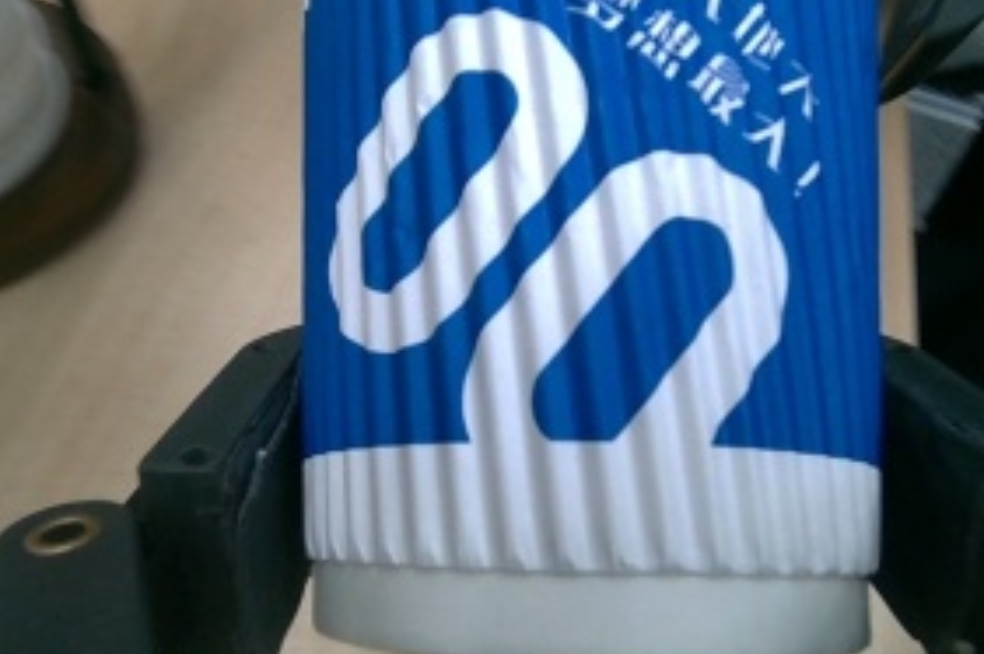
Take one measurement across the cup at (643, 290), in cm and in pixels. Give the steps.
Real size ~ 5.2 cm
Edge pixels: (306, 290), (877, 290)
Size in pixels = 877 - 306 = 571 px
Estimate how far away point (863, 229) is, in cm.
6.8
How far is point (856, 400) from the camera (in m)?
0.066
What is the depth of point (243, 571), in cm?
6.9
